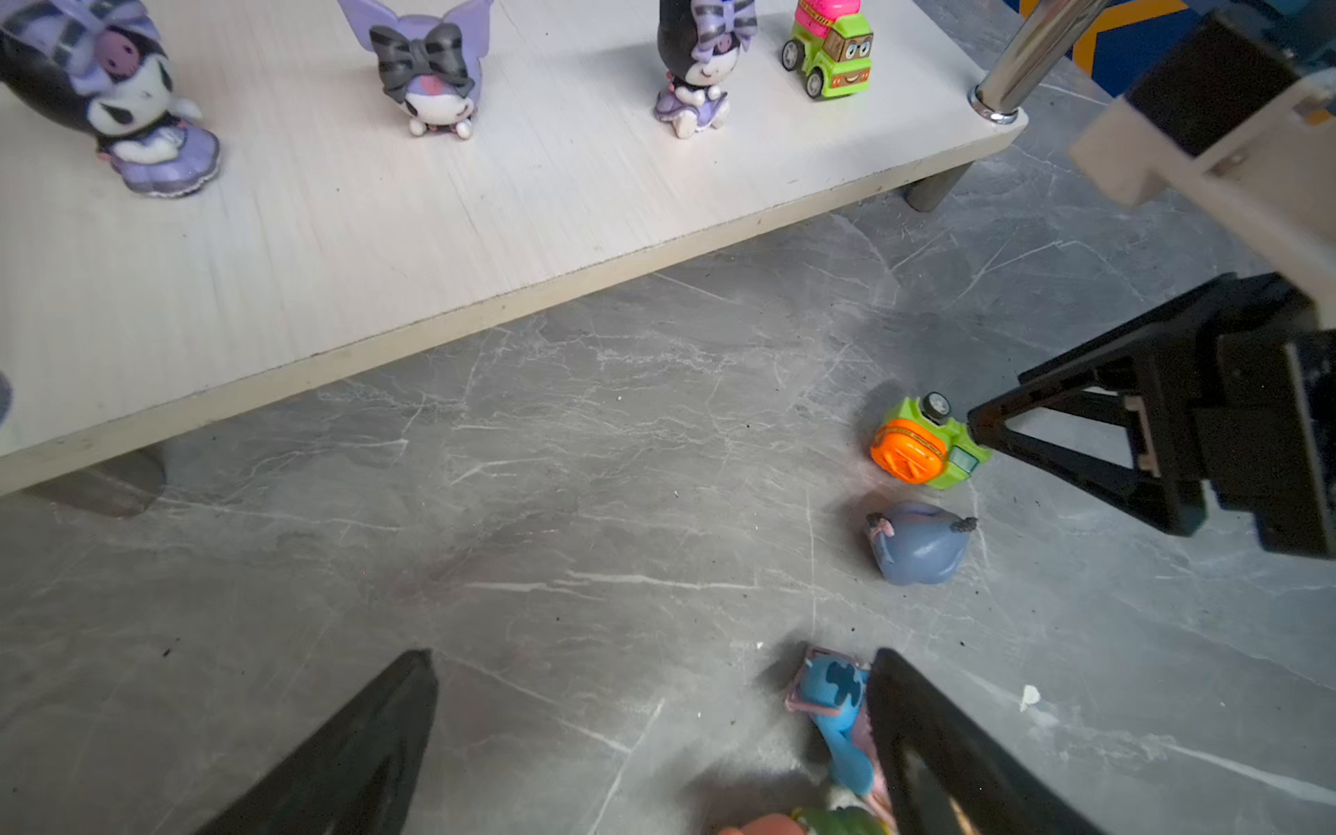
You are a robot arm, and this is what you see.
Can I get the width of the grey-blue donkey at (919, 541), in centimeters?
About 4.2 cm
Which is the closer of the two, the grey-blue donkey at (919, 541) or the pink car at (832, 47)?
The grey-blue donkey
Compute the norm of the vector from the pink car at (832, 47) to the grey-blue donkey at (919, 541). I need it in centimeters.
About 22.6 cm
